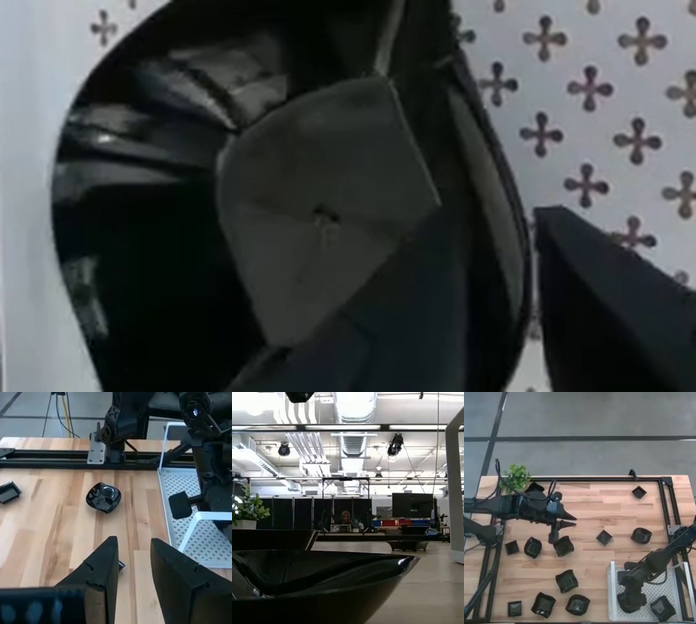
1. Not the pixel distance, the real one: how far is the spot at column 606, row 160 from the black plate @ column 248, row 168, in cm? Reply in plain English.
6.2 cm or so.
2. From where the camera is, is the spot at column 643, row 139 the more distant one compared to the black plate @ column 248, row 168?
no
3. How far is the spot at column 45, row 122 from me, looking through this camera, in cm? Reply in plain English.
Close to 18.4 cm.
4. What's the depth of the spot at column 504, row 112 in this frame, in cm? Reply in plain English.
It's 13.4 cm away.
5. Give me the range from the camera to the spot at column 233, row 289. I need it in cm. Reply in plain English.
Somewhere near 15.2 cm.
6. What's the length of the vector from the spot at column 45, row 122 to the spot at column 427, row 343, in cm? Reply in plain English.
It comes to 13.8 cm.
